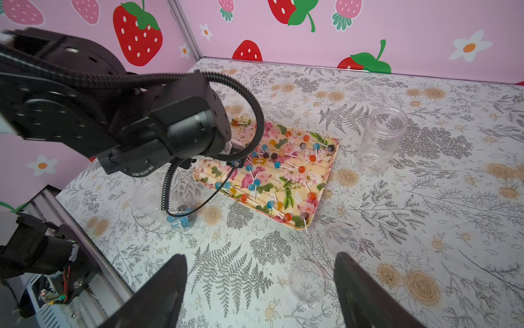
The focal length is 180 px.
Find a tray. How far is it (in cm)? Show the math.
Location: (322, 175)
Opposite edges: (262, 214), (303, 129)
Size in the image = sqrt((303 - 262)**2 + (214 - 129)**2) = 94 px
True size ~ 21.5 cm
Depth = focal length * true size / size in the image = 180 * 21.5 / 94 = 41.2 cm
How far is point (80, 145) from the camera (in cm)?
15.1
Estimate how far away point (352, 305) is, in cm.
8.0
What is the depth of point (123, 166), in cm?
17.5
